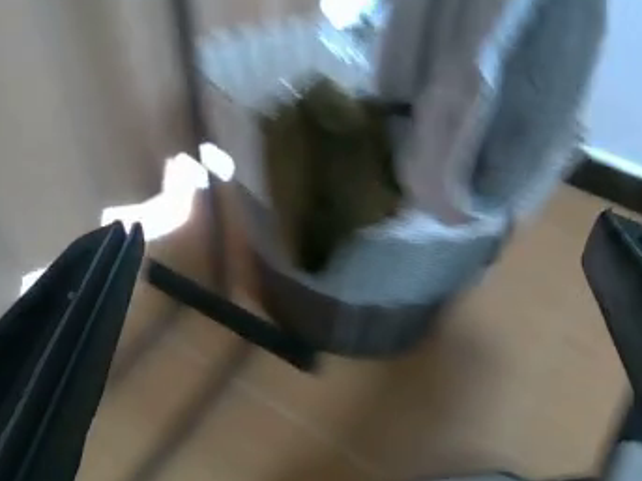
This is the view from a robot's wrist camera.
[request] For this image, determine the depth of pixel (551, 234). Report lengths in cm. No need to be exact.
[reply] 128 centimetres, roughly.
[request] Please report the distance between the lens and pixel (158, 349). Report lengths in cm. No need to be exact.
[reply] It's roughly 106 centimetres from the lens.
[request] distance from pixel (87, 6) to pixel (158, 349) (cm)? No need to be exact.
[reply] Approximately 56 centimetres.
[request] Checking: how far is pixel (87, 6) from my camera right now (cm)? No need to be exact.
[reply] Around 91 centimetres.
